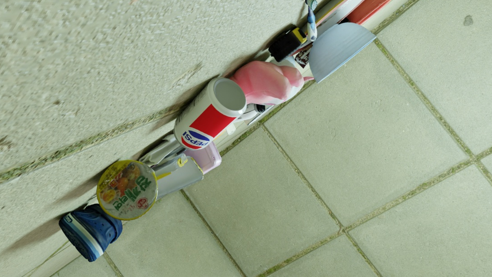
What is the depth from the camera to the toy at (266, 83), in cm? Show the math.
Opposite edges: (232, 74), (313, 79)
Physical size across the line of sight ≈ 14.8 cm
Size in pixels = √((313 − 232)² + (79 − 74)²) = 81 px
Focal length ≈ 410 px
Distance = focal length × physical size / size in pixels = 410 × 14.8 / 81 = 74.9 cm
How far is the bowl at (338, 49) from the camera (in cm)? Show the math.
Opposite edges: (313, 76), (371, 31)
Physical size across the line of sight ≈ 15.4 cm
Size in pixels = √((371 − 313)² + (76 − 31)²) = 73 px
Distance = focal length × physical size / size in pixels = 410 × 15.4 / 73 = 86.5 cm
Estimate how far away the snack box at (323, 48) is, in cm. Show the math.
Opposite edges: (302, 68), (354, 23)
Physical size across the line of sight ≈ 16.0 cm
Size in pixels = √((354 − 302)² + (68 − 23)²) = 69 px
Distance = focal length × physical size / size in pixels = 410 × 16.0 / 69 = 95.1 cm
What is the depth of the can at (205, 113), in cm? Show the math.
Opposite edges: (180, 144), (238, 85)
Physical size across the line of sight ≈ 13.4 cm
Size in pixels = √((238 − 180)² + (144 − 85)²) = 83 px
Distance = focal length × physical size / size in pixels = 410 × 13.4 / 83 = 66.2 cm
